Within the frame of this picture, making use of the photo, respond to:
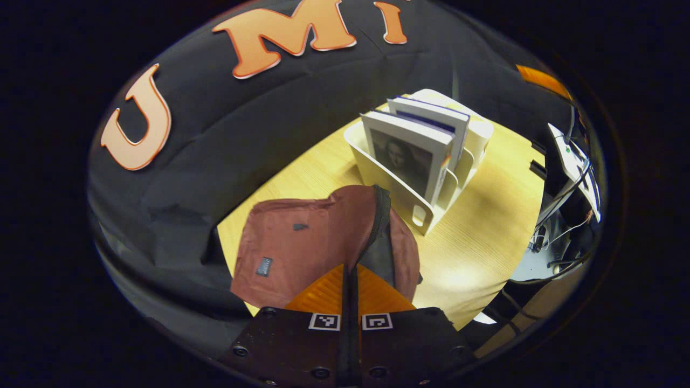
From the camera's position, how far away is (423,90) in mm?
351

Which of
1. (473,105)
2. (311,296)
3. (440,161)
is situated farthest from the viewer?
(473,105)

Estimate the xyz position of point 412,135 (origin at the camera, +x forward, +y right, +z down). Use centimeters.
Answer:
(20.5, 9.2, -9.6)

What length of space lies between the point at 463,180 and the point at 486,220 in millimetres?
125

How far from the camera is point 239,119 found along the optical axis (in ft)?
1.041

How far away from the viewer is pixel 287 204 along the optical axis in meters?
0.343

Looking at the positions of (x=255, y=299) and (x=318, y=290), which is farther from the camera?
(x=255, y=299)

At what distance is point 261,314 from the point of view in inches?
2.37

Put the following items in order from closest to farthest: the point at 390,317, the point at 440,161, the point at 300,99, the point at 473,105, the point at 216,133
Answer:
the point at 390,317, the point at 440,161, the point at 216,133, the point at 300,99, the point at 473,105

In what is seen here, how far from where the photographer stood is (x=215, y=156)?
33.7 cm

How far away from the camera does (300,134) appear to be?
497 millimetres

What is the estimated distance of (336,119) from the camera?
0.554 meters

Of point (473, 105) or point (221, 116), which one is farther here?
point (473, 105)

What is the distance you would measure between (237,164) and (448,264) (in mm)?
585

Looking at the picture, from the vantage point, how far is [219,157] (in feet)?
1.135

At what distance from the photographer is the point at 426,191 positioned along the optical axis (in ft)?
0.871

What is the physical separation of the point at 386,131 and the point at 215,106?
36.6cm

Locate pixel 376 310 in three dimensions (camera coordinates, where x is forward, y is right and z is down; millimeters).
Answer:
(75, 18, 71)

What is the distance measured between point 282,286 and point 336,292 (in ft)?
0.787

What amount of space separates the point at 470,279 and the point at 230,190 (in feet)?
2.232

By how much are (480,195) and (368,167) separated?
0.308 m

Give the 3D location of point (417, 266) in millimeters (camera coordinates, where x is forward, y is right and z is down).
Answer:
(262, 129, 137)

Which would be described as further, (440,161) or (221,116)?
(221,116)
